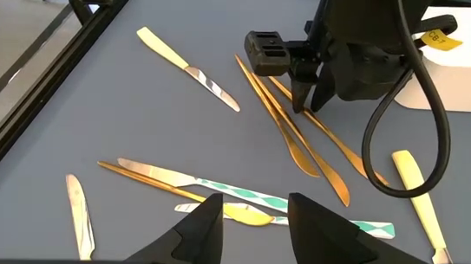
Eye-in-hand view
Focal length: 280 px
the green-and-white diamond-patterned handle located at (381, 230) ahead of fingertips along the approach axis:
0.15 m
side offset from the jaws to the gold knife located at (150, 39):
0.13 m to the left
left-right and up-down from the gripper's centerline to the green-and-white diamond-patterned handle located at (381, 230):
0.15 m to the right, 0.12 m down
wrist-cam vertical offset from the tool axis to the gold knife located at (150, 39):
0.08 m up
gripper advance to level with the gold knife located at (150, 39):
0.37 m
